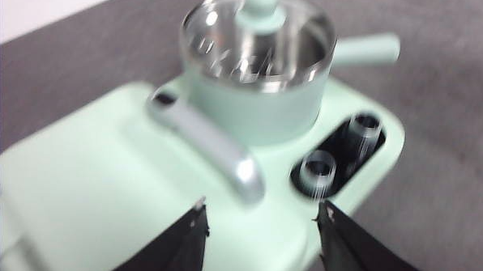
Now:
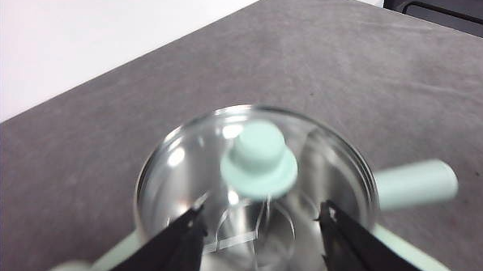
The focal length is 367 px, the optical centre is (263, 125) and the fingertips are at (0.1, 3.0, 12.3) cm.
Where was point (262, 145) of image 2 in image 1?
out of view
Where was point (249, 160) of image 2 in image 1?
[253, 7]
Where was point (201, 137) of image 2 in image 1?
[227, 7]
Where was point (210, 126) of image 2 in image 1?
[233, 0]
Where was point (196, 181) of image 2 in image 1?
[222, 42]
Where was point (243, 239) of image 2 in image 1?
[249, 75]
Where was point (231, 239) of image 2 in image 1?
[241, 75]
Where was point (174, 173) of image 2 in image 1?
[210, 31]
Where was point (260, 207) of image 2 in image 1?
[261, 64]
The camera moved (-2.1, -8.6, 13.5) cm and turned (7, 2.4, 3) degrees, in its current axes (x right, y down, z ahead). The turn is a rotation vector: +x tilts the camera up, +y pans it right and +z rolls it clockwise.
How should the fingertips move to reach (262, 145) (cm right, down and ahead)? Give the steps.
Same point in image 1: out of view, so can't triangulate
Depth by eye ≈ 21.9 cm
Right of the camera = (x - centre x) * depth / focal length = (262 - 263) * 21.9 / 367 = -0.1 cm
Down from the camera = (y - centre y) * depth / focal length = (145 - 125) * 21.9 / 367 = 1.2 cm
Offset = (right, down, depth) - fingertips = (-0.1, 1.2, 21.9) - (0.1, 3.0, 12.3) = (-0.2, -1.8, 9.6) cm
Is that point where the fingertips would close? no
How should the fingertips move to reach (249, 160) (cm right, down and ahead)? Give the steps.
Same point in image 1: (253, 7)
Lens distortion: small
Corrected for the turn = (253, 7) rotated by (-7, -2.4, -3) degrees = (233, 56)
Disparity in y = 56 - 160 = -104 px
Pixels from centre = 56 - 125 = -69 px
Depth = (focal length * move down - pixels from centre * move ahead) / disparity = (367 * (-8.6) - (-69) * 13.5) / (-104) = (-3156.2 - (-931.5)) / (-104) = -2224.7 / (-104) = 21.4 cm
Right of the camera = (x - centre x) * depth / focal length = (249 - 263) * 21.4 / 367 = -0.8 cm
Down from the camera = (y - centre y) * depth / focal length = (160 - 125) * 21.4 / 367 = 2.0 cm
Offset = (right, down, depth) - fingertips = (-0.8, 2.0, 21.4) - (0.1, 3.0, 12.3) = (-0.9, -1.0, 9.1) cm
Is that point where the fingertips would close? no
